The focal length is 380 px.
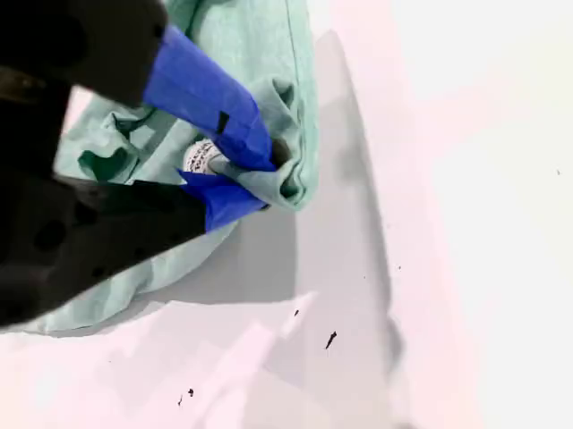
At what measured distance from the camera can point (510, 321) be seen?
0.13m

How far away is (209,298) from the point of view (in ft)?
0.63

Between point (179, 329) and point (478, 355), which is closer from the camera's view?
point (478, 355)

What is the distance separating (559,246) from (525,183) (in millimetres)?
24

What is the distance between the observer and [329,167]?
0.17m

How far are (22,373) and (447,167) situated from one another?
0.990 ft

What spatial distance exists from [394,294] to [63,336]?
218mm

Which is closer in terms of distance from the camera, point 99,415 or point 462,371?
point 462,371

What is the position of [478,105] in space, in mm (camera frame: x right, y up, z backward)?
(63, 41, -143)

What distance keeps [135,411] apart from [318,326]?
0.12 m

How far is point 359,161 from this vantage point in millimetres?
164

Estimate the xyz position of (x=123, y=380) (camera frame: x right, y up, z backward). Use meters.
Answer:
(-0.099, -0.104, -0.214)

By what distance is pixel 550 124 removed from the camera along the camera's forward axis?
13.1 centimetres

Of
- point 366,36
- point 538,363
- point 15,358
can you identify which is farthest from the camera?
point 15,358

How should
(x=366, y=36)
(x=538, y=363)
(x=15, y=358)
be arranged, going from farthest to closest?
(x=15, y=358), (x=366, y=36), (x=538, y=363)

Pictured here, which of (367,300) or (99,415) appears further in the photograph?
(99,415)

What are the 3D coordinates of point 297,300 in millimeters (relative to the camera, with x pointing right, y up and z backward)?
(-4, -45, -167)

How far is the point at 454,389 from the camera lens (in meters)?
0.13

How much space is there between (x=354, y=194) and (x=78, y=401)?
21.2cm

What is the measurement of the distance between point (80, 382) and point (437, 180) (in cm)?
23.7

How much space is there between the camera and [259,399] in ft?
0.55

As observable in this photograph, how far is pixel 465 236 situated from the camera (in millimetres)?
137

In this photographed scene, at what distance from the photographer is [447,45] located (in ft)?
0.50
